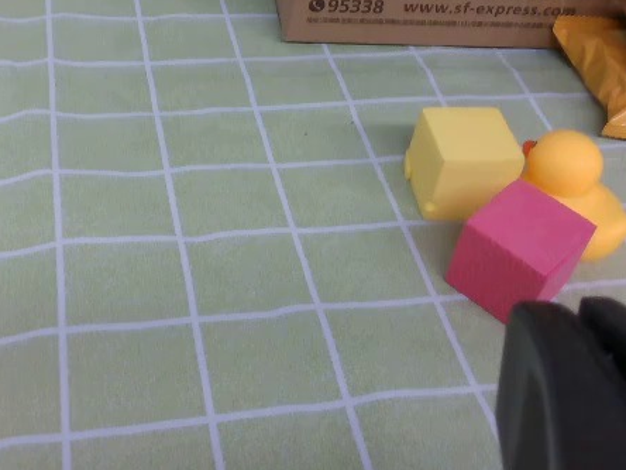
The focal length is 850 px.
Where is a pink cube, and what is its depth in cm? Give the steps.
Position in the image: (518, 249)
Endpoints: (481, 307), (551, 197)
Size in the image = √((551 - 481)² + (307 - 197)²) = 130 px
Actual size ≈ 5.1 cm
Distance from the camera = focal length × actual size / size in the image = 850 × 5.1 / 130 = 33.3 cm
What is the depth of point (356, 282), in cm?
34.3
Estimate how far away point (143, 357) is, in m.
0.31
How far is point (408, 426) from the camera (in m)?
0.30
